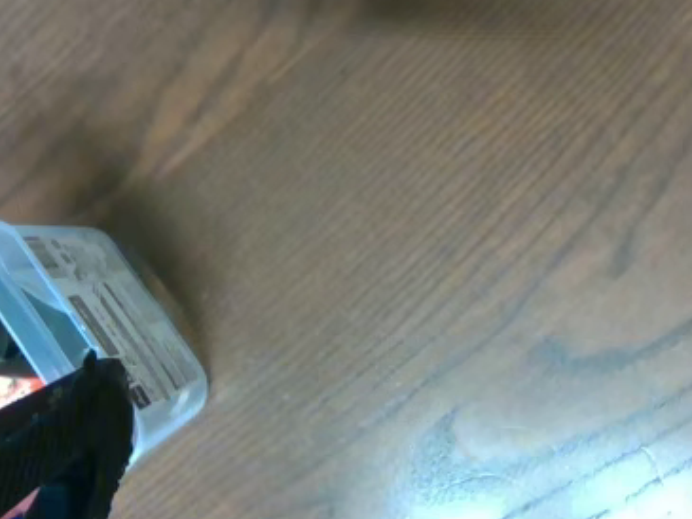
Should the end effector go left or right so it's aligned with the container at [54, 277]?
Left

How far forward until the jaws are level with the container? No need to be exact.
5 in

